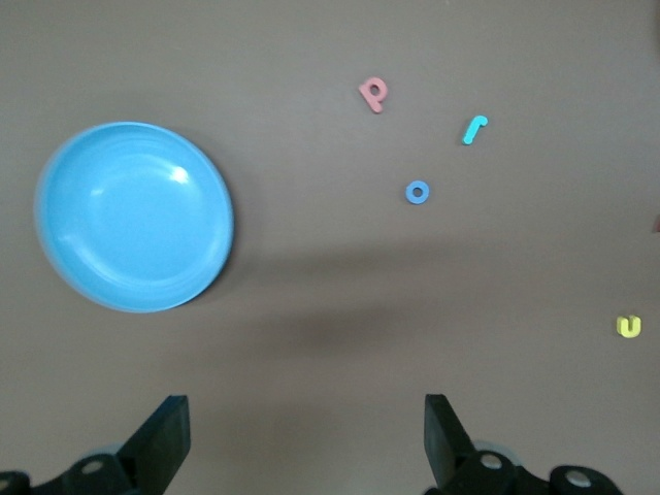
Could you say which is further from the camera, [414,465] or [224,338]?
[414,465]

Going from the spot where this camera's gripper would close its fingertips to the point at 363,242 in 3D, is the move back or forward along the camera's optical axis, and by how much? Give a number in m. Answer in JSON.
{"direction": "forward", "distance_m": 0.283}

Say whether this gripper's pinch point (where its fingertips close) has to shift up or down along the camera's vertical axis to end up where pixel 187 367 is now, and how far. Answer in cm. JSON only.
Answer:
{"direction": "down", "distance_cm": 7.4}

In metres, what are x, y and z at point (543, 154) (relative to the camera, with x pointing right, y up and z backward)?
(0.230, 0.107, -0.434)

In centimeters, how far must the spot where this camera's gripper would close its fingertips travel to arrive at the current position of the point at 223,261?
28.4

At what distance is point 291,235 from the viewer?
44.4cm

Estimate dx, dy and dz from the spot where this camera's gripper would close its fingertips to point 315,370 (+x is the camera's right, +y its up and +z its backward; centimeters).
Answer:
(-1.1, -7.8, -30.9)

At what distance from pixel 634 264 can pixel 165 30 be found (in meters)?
0.575

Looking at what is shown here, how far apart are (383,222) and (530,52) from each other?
0.234 m

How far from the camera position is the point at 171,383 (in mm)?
471

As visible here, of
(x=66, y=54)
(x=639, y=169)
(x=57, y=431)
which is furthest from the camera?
(x=57, y=431)

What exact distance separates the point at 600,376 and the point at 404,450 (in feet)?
0.842

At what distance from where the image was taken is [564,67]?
0.417 m

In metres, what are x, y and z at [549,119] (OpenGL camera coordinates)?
(0.232, 0.143, -0.427)

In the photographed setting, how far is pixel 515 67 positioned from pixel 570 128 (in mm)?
90

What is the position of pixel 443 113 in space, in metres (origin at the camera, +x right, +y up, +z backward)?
(0.118, 0.147, -0.423)

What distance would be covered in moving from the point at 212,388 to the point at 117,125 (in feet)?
1.008

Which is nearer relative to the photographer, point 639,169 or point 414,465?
point 639,169

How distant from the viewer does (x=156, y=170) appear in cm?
42.1

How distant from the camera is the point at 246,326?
18.14 inches

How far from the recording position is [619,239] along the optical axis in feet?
1.488

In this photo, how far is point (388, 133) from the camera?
42.5 centimetres

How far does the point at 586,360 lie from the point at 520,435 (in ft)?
0.405

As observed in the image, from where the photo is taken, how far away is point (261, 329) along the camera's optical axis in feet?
1.516

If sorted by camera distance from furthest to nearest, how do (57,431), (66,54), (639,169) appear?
(57,431)
(639,169)
(66,54)

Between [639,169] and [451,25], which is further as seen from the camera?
[639,169]

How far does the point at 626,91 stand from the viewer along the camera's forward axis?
0.423 metres
